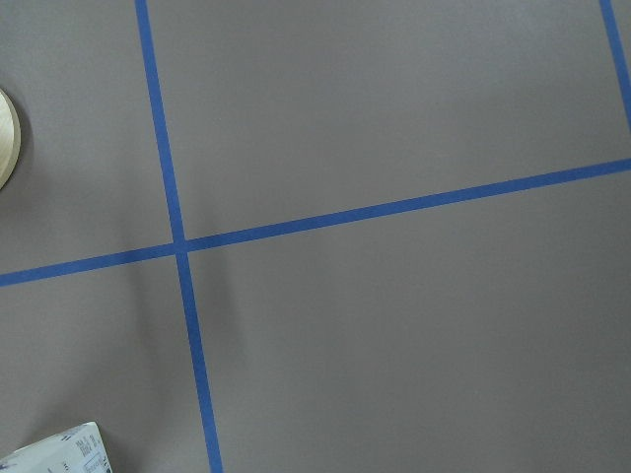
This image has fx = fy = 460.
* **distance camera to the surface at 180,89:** 39.4 centimeters
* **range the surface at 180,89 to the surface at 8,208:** 17.8 centimeters
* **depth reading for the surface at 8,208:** 38.8 centimeters
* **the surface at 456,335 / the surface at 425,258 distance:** 6.8 centimeters
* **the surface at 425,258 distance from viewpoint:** 38.3 centimeters
